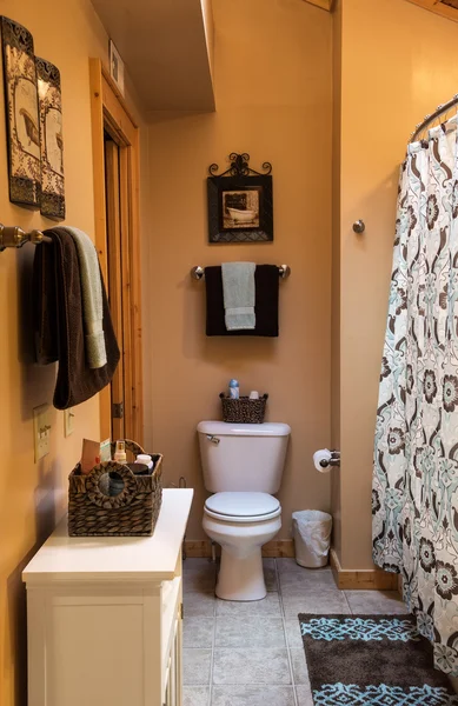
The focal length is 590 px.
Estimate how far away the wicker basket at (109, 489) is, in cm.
132.5
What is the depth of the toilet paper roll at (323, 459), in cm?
287.0
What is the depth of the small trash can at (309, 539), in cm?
301.6
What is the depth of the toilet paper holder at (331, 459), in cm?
285.7
